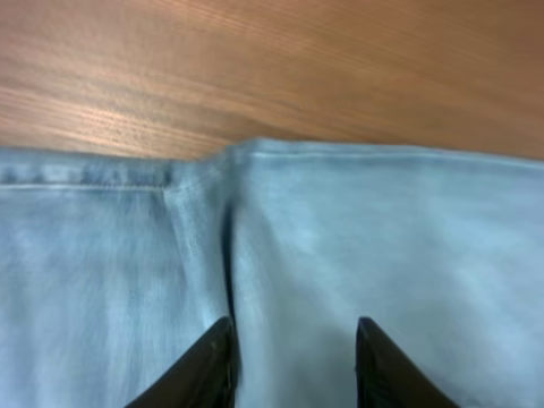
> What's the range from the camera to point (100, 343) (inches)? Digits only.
8.5
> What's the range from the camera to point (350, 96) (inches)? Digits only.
8.8
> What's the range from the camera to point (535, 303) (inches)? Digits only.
9.7
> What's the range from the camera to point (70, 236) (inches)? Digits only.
8.3
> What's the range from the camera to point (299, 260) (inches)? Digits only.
8.8
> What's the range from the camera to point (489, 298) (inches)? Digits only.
9.5
